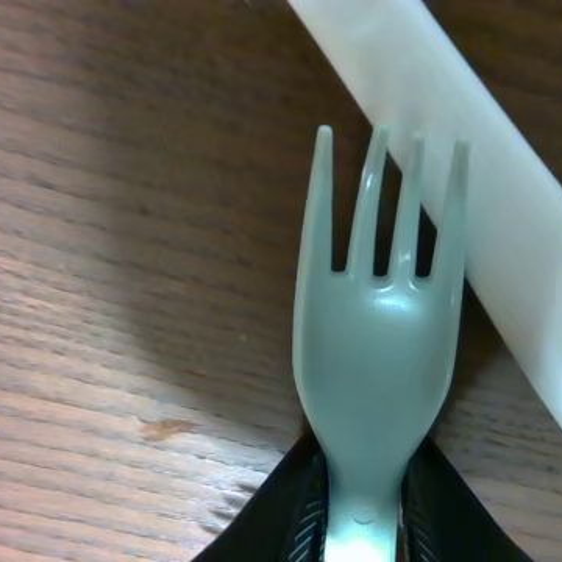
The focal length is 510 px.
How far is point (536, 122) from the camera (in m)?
0.071
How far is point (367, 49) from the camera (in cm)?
6.6
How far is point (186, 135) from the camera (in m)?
0.072
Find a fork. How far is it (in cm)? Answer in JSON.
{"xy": [375, 322], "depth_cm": 7.7}
